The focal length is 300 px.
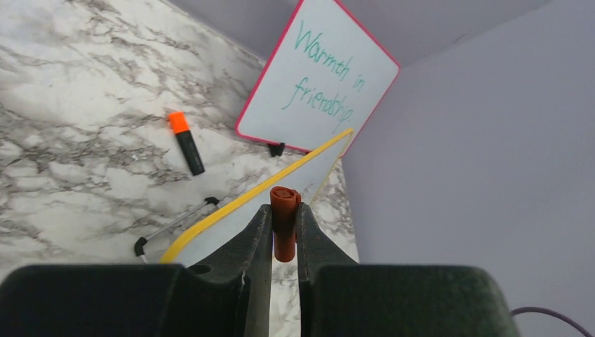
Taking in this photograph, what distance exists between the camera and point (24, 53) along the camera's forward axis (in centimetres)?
35.2

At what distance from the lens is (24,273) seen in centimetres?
3.4

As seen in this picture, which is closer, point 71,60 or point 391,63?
point 71,60

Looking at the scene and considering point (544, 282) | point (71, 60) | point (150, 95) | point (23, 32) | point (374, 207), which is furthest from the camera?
point (374, 207)

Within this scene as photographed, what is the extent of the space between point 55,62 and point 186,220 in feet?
0.870

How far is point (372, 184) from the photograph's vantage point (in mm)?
929

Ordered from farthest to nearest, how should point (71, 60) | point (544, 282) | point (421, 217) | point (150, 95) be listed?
point (421, 217)
point (544, 282)
point (150, 95)
point (71, 60)

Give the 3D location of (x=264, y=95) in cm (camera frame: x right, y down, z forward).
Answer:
(-6.6, -14.0, 55.9)

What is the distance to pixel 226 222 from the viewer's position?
22.8cm

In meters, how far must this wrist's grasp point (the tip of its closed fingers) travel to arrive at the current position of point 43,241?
0.323

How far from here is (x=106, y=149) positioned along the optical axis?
0.397 meters

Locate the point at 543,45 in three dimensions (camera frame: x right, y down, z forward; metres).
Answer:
(0.572, -0.298, 0.707)

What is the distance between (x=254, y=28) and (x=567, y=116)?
71.9 cm

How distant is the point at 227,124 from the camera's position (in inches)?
23.39

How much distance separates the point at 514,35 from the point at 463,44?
115mm

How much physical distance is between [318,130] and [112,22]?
45.4cm

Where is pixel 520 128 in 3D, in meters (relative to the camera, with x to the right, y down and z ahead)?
(0.526, -0.103, 0.718)

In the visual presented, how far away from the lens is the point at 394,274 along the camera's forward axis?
0.034m

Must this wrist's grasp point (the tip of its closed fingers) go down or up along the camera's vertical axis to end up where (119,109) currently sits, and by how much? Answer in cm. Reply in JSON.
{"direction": "up", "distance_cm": 10.8}

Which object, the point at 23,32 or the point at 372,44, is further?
the point at 372,44

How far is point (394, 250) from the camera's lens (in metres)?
0.863

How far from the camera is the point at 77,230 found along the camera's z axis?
1.141 ft

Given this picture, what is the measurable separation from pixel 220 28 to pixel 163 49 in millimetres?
170

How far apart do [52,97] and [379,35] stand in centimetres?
68.3

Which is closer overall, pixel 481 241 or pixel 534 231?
pixel 534 231

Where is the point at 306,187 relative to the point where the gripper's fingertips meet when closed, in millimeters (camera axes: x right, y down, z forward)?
(15, 1, 264)

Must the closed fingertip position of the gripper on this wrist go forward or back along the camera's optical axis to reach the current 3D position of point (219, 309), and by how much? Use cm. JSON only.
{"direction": "back", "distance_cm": 9.8}
